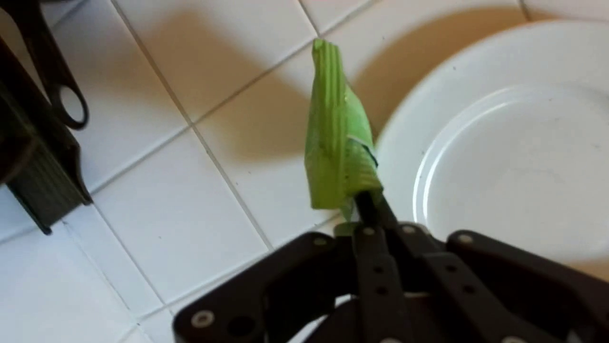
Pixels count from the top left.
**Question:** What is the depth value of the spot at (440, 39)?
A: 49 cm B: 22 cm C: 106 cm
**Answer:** B: 22 cm

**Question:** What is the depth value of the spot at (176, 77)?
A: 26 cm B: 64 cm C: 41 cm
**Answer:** A: 26 cm

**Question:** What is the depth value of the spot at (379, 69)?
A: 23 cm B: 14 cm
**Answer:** A: 23 cm

